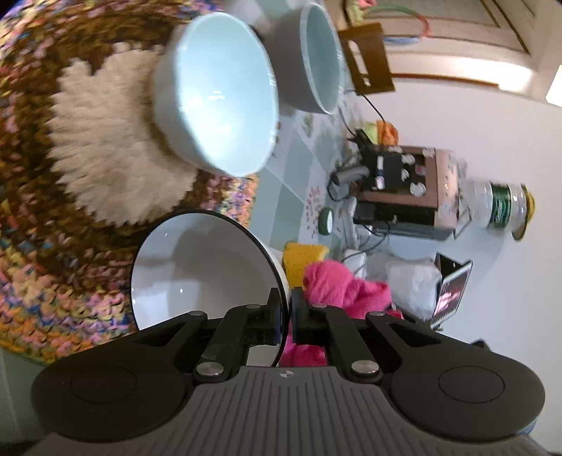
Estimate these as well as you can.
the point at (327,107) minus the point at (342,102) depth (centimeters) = -30.9
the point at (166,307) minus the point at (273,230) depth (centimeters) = -20.6
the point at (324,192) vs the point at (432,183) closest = point at (324,192)
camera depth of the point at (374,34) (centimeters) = 59.0
